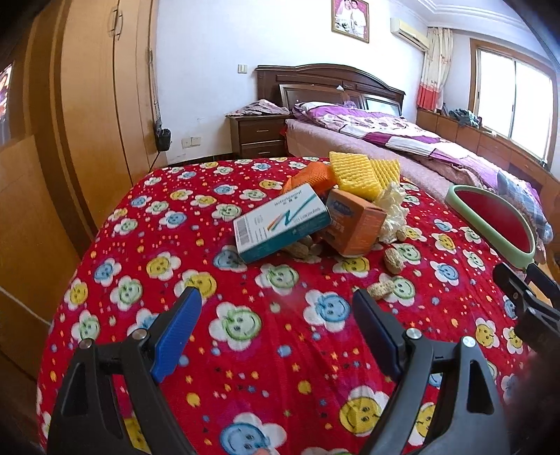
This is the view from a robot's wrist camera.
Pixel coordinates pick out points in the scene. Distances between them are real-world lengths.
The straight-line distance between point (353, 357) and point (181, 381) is 11.8 centimetres.
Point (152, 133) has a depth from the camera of 117.4 centimetres.
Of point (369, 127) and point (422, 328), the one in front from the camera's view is point (422, 328).
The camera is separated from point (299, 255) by 20.5 centimetres.
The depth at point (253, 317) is 15.3 centimetres.
